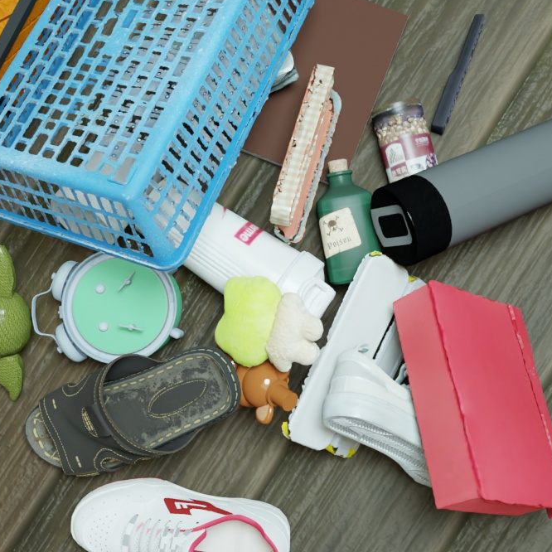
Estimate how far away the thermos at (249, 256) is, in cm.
81.3
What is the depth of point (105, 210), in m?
0.786
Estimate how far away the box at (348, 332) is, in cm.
79.3
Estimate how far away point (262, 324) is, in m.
0.715
